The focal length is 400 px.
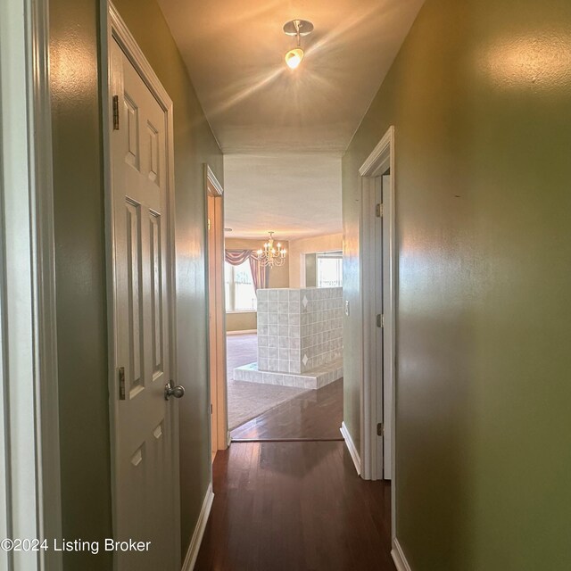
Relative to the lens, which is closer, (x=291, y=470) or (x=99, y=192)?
(x=99, y=192)

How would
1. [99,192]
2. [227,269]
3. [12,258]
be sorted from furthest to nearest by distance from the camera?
[227,269]
[99,192]
[12,258]

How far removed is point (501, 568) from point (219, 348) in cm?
242

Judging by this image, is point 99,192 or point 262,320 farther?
point 262,320

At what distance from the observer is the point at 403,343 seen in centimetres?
178

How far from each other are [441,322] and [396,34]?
1.20 meters

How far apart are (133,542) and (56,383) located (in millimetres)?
710

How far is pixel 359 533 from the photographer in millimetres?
2102

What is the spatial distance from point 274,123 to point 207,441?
6.67 ft

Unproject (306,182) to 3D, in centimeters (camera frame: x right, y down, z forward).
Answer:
(23, -114, 439)

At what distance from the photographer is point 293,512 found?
228 cm

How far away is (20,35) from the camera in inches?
25.9

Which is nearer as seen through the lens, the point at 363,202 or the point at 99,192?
the point at 99,192

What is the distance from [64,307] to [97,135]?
1.46ft

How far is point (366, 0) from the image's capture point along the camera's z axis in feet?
4.70

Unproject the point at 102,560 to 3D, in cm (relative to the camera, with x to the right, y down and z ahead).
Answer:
(-44, 66, 96)

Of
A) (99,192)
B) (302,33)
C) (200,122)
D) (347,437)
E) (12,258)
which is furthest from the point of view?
(347,437)

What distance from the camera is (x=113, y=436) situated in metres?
1.02

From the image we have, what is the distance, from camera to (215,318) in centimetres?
317

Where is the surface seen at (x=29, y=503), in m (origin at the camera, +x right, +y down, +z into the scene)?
(-0.43, 0.37, 0.67)

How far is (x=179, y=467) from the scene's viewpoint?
1.70 meters

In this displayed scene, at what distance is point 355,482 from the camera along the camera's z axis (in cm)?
261

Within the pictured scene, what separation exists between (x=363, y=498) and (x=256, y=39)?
98.9 inches
